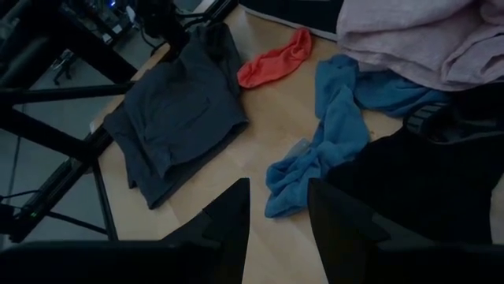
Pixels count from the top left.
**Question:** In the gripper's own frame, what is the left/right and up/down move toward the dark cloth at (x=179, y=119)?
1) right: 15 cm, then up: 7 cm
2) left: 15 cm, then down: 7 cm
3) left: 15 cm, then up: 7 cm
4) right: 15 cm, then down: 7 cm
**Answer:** 2) left: 15 cm, then down: 7 cm

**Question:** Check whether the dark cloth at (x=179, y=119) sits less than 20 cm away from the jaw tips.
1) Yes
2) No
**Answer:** 2) No

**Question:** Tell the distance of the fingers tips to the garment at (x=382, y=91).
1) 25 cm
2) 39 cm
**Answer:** 1) 25 cm

